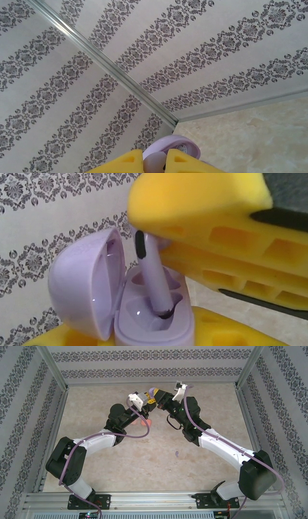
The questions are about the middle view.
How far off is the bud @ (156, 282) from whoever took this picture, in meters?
0.069 m from the camera.
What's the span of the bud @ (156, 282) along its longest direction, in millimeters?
Somewhere around 24 mm.
